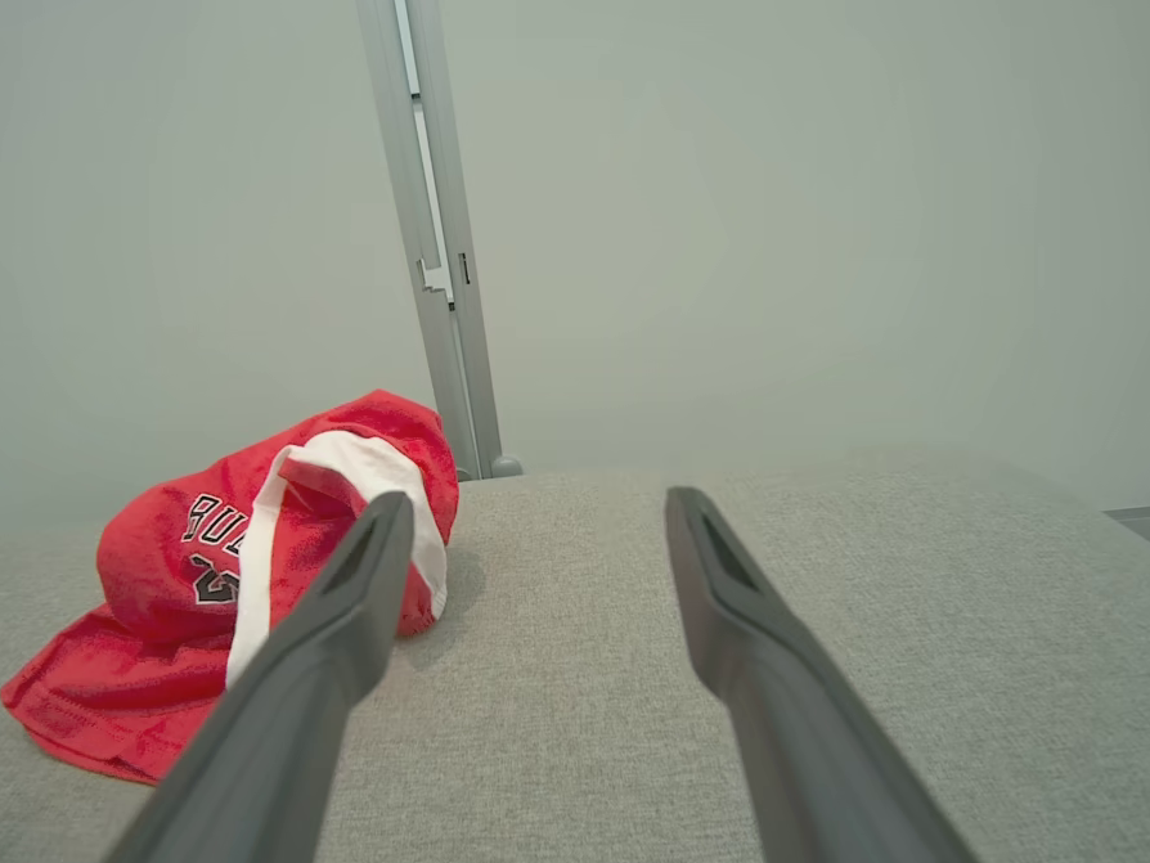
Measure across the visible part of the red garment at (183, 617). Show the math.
Real span ≈ 23.4 cm
Edge pixels: (13, 713), (454, 465)
Span in the image = √((454 − 13)² + (713 − 465)²) = 506 px
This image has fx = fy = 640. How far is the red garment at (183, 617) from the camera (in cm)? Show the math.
Distance from the camera = focal length × real span / span in the image = 640 × 23.4 / 506 = 29.6 cm
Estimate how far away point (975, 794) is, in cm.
22.0
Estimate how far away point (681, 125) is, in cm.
66.6
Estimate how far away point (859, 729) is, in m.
0.07
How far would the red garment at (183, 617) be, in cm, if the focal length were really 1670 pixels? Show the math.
Distance from the camera = focal length × real span / span in the image = 1670 × 23.4 / 506 = 77.2 cm
